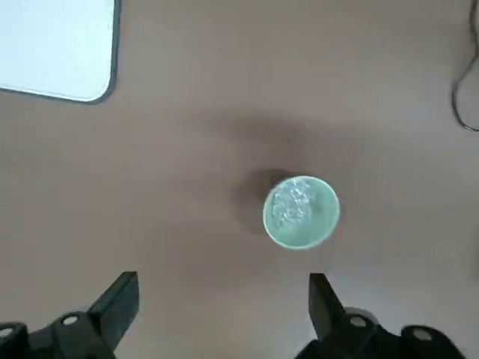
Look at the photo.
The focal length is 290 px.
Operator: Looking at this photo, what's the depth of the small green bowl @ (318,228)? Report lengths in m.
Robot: The depth is 0.490 meters.
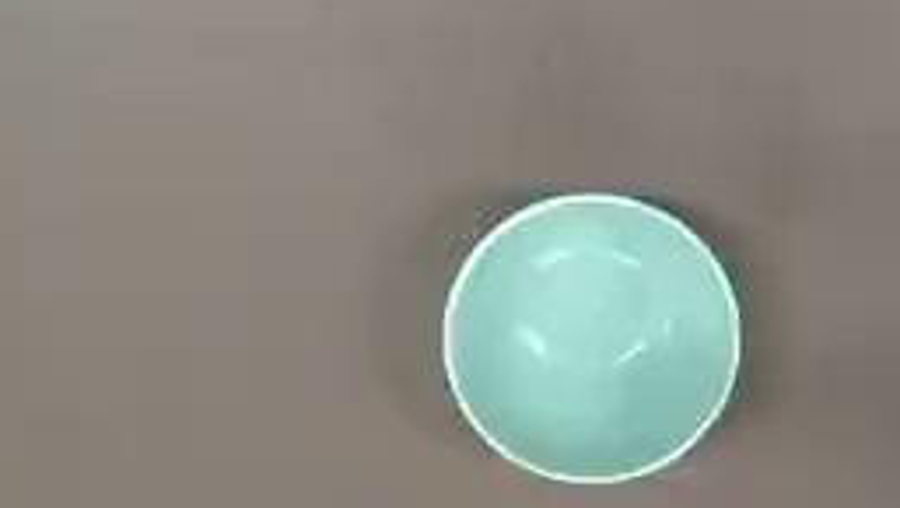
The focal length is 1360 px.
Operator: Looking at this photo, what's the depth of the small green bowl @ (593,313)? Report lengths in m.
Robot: The depth is 0.597 meters.
